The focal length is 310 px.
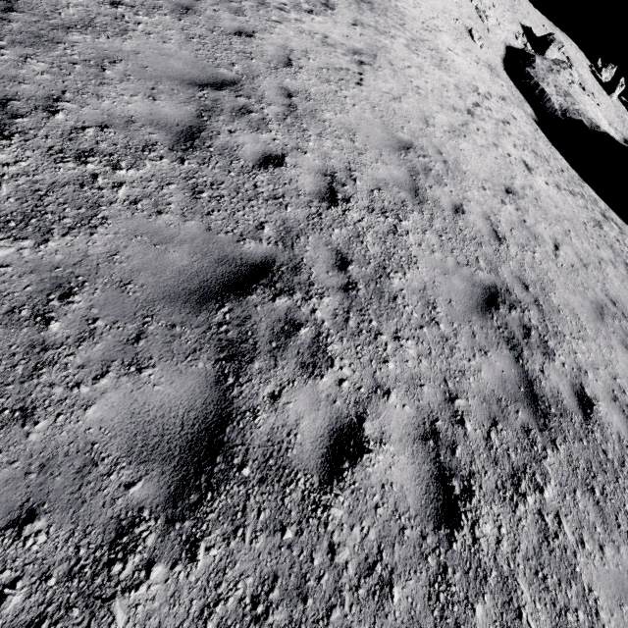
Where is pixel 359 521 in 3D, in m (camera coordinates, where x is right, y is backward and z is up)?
(0.35, -2.43, -1.60)

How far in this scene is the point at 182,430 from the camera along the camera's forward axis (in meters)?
2.31

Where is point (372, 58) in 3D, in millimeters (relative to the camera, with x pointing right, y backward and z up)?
(1711, -9203, 7492)

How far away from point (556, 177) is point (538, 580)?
63.5 ft

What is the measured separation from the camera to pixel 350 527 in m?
2.38

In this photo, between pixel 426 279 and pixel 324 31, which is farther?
pixel 324 31

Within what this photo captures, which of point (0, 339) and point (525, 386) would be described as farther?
point (525, 386)

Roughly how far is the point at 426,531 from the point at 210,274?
303 cm

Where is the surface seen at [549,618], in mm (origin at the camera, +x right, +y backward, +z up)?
(1930, -2578, -2502)

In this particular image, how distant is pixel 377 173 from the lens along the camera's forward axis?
5898 millimetres

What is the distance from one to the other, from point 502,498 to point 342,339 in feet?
7.17

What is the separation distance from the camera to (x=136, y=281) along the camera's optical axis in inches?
114

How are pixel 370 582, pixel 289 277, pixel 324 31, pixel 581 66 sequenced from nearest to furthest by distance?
pixel 370 582, pixel 289 277, pixel 324 31, pixel 581 66

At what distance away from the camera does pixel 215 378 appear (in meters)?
2.62

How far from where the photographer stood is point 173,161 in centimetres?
397

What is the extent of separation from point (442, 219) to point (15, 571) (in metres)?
6.76

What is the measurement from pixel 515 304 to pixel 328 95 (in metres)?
5.73

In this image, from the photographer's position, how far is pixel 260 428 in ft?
8.32

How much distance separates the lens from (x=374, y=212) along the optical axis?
5.14 m

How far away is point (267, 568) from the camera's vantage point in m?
2.05

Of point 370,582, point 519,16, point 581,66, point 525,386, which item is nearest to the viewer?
point 370,582

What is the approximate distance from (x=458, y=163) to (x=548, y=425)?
6822 millimetres

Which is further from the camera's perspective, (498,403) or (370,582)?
(498,403)
